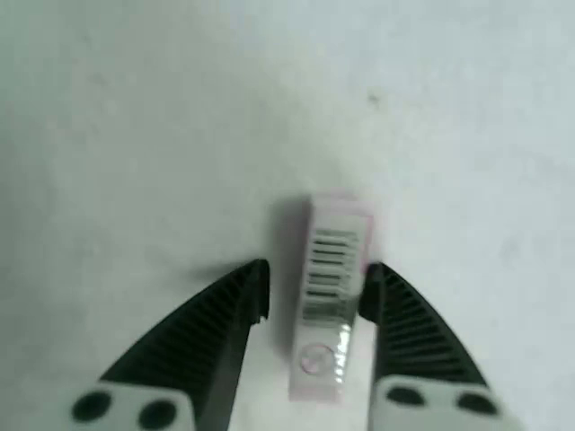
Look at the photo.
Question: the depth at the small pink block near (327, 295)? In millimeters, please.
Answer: The camera is 126 millimeters from the small pink block near (327, 295).

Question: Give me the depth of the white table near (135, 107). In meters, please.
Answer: 0.118 meters from the camera.

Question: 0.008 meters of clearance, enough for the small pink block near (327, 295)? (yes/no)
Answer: No

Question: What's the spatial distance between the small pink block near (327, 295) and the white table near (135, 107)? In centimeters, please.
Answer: Estimated: 8.0 centimeters.

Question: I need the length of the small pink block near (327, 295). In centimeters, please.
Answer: Roughly 6.6 centimeters.

